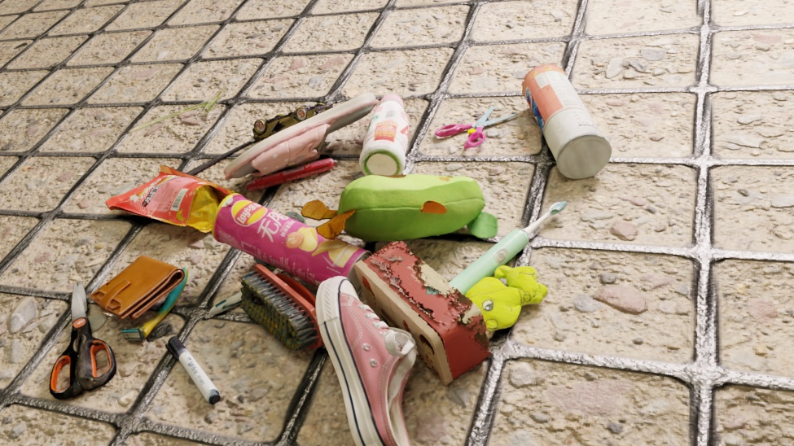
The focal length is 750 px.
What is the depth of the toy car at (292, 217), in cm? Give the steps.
Edge pixels: (297, 212), (264, 265)
Real size parallel to the image plane ~ 8.8 cm
Size in the image = sqrt((297 - 264)**2 + (265 - 212)**2) = 62 px
Distance from the camera = focal length * real size / size in the image = 750 * 8.8 / 62 = 106.5 cm
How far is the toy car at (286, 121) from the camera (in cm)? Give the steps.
Edge pixels: (253, 139), (330, 104)
Real size parallel to the image plane ~ 14.2 cm
Size in the image = sqrt((330 - 253)**2 + (139 - 104)**2) = 85 px
Distance from the camera = focal length * real size / size in the image = 750 * 14.2 / 85 = 125.3 cm
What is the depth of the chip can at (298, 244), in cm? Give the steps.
Edge pixels: (215, 216), (351, 276)
Real size parallel to the image plane ~ 19.4 cm
Size in the image = sqrt((351 - 215)**2 + (276 - 216)**2) = 149 px
Distance from the camera = focal length * real size / size in the image = 750 * 19.4 / 149 = 97.7 cm
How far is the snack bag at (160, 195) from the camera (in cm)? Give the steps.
Edge pixels: (107, 200), (214, 227)
Real size parallel to the image plane ~ 17.6 cm
Size in the image = sqrt((214 - 107)**2 + (227 - 200)**2) = 110 px
Distance from the camera = focal length * real size / size in the image = 750 * 17.6 / 110 = 120.0 cm
